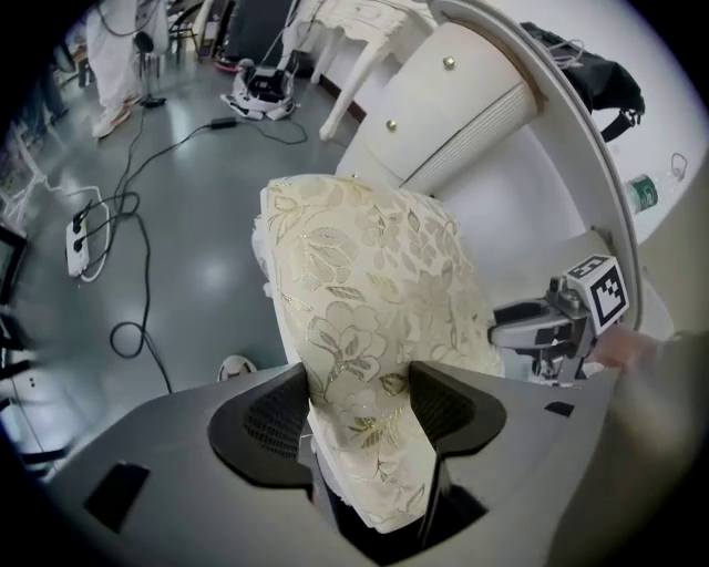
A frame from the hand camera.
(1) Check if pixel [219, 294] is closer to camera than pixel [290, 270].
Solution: No.
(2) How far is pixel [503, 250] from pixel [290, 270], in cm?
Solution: About 108.9 centimetres.
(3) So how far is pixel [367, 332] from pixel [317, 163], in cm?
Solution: About 83.7 centimetres.
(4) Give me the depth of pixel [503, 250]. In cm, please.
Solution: About 76.2 centimetres.
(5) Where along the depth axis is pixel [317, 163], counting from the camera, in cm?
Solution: About 66.5 centimetres.
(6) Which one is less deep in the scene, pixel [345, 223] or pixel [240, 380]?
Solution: Pixel [240, 380].
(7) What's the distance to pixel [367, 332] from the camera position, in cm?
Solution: About 8.7 centimetres.
